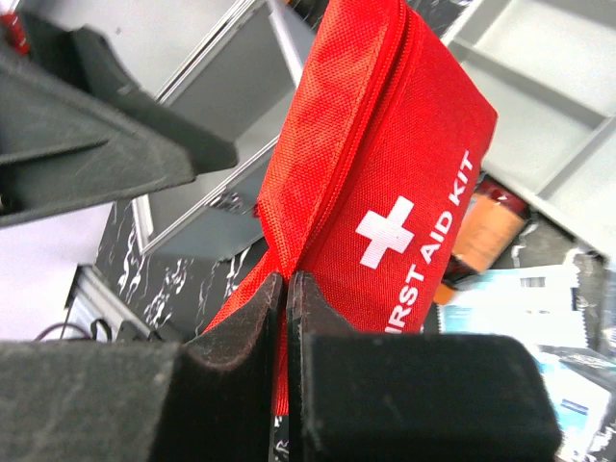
From the viewpoint of this photo, pixel [296, 149] is 133 millimetres away.
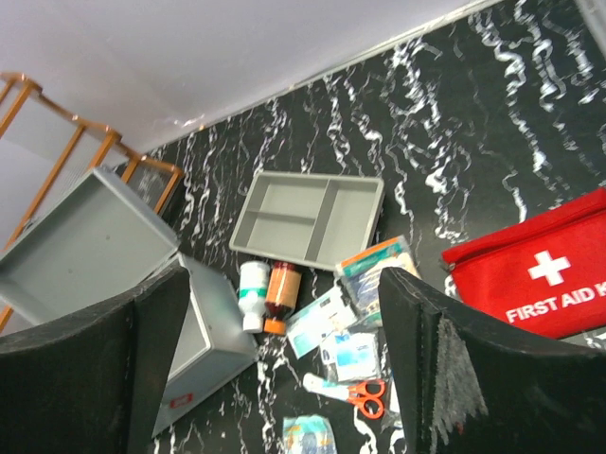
From the viewpoint of this photo, pixel [469, 257] is 444 millimetres away.
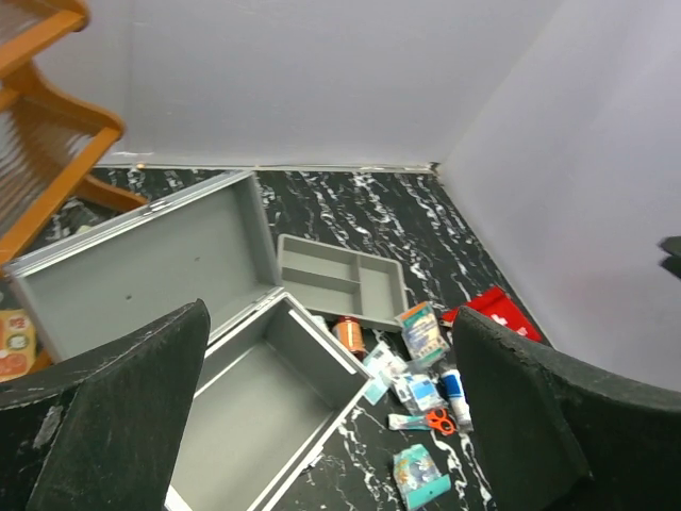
From the viewpoint of this photo, pixel [524, 470] is 92 millimetres away.
